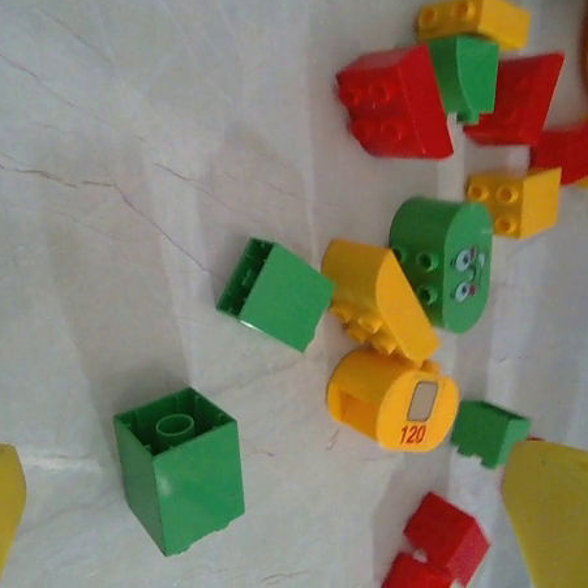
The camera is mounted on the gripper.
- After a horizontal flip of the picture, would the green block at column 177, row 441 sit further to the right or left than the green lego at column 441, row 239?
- right
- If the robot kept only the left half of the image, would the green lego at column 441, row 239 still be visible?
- no
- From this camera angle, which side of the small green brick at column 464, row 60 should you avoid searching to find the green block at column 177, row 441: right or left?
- right
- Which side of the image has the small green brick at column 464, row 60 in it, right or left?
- right
